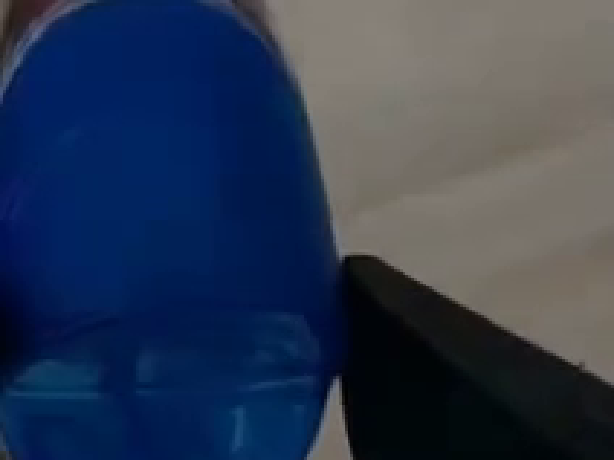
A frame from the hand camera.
- Along the viewing direction, how far away is the blue-capped bottle seen at 157,244? Round it. Tell me briefly.
- 9 cm from the camera.
- Relative to the camera, is the point at 357,13 farther off than the point at 169,302? Return a boolean.
- true
- distance camera the point at 444,198
Round it. Tell me briefly.
- Estimated at 35 cm.
- Estimate how far from the lens the point at 386,316 is. Round it. Tell me briefly.
- About 9 cm.
- Find the distance between the point at 444,198 and the blue-capped bottle seen at 157,244. Round it. Tell me briefly.
- Just about 26 cm.
- What's the as-the-crow-flies distance from the point at 117,206 to the point at 108,117? Round it. Tell me briefly.
- Around 1 cm, point to point.
